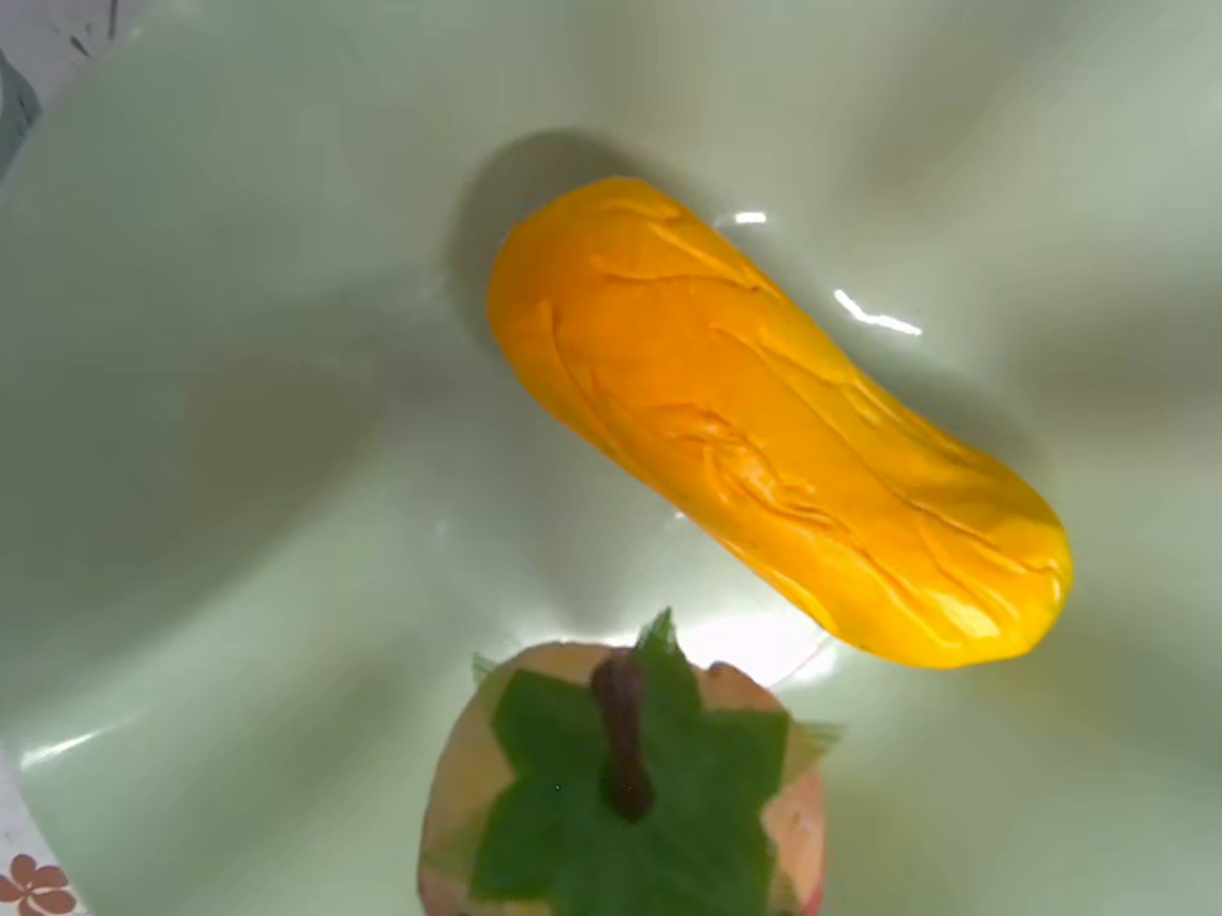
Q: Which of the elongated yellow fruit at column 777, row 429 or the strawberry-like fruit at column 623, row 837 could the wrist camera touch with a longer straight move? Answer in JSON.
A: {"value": "the elongated yellow fruit"}
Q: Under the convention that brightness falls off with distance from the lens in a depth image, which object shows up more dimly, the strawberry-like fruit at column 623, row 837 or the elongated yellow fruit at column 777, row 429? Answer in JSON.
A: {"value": "the elongated yellow fruit"}
